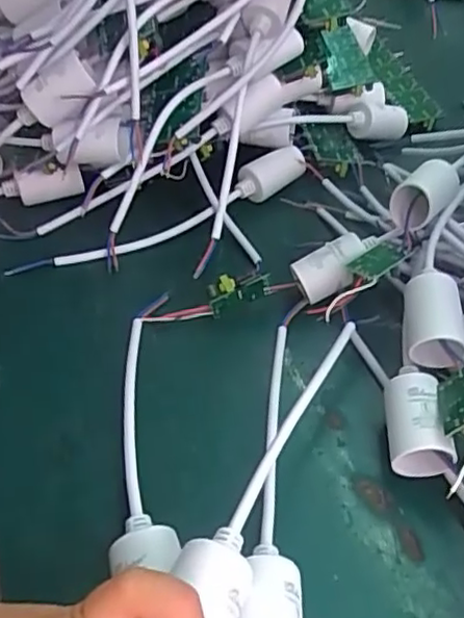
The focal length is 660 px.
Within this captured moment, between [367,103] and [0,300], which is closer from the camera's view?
[0,300]

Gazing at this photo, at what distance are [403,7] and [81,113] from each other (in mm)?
514

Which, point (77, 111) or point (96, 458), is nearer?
point (96, 458)

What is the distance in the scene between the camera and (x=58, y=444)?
33.4 centimetres

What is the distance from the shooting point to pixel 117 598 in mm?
209

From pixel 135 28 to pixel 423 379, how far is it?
0.274 metres

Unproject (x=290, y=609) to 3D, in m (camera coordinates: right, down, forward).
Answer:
(0.022, 0.111, 0.244)

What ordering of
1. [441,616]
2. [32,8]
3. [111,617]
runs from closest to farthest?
[111,617] → [441,616] → [32,8]

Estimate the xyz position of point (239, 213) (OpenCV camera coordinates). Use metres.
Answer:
(0.006, -0.066, 0.463)

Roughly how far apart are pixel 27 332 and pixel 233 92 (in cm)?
19.1

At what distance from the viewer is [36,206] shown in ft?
1.560

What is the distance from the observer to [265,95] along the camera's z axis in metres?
0.463

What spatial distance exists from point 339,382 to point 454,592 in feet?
0.391

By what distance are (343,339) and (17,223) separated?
0.251 m

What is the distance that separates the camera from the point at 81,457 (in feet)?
1.081

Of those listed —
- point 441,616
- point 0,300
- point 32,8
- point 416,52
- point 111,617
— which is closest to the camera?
point 111,617

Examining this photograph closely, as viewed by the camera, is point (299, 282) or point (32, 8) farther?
point (32, 8)

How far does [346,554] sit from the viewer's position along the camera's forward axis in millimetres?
282

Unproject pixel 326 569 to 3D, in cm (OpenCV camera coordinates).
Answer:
(4.0, 11.0, 27.9)

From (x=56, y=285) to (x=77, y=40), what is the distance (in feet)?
0.497

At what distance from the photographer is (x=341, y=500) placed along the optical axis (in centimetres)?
30.3

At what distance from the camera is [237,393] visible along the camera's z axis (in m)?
0.347

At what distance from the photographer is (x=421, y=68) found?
78.2 cm
